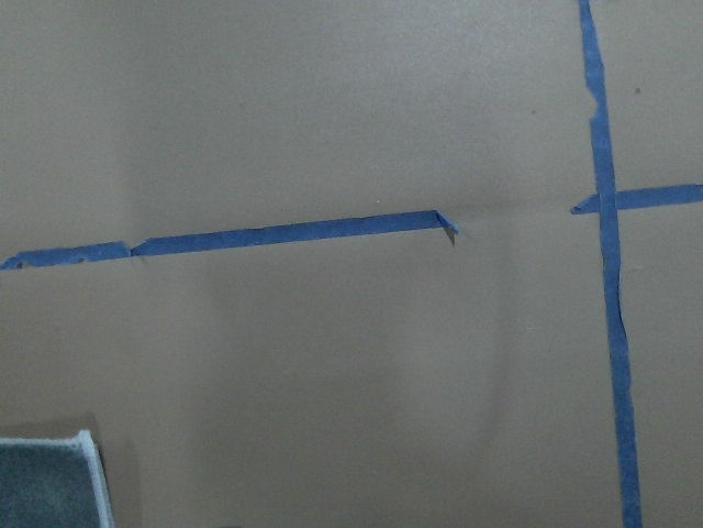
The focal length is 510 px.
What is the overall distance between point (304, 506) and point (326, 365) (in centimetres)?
8.2

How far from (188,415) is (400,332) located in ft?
0.434

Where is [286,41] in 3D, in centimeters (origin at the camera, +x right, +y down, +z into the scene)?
(-3.8, -12.6, 28.9)

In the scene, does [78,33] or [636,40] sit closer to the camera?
[636,40]

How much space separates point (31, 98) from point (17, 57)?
2.6cm

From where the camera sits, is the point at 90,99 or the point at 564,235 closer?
the point at 564,235

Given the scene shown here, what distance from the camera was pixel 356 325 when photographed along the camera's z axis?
287 millimetres

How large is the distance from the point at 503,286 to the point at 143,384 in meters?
0.215

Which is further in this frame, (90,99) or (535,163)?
(90,99)

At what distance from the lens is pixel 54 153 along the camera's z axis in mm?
301

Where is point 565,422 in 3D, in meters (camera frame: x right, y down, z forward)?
(0.116, 0.088, 0.278)

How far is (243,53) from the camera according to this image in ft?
0.954

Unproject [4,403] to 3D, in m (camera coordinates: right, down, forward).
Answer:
(-0.209, 0.085, 0.304)

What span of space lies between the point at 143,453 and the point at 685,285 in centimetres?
31.8

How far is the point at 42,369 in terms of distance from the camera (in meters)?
0.302

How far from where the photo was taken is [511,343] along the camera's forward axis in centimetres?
28.0

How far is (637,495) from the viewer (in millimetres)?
274

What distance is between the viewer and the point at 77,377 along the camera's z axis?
0.986ft

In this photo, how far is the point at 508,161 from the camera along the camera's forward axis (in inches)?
10.98

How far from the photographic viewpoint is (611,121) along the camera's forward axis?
10.79 inches

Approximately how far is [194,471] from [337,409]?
0.301 feet
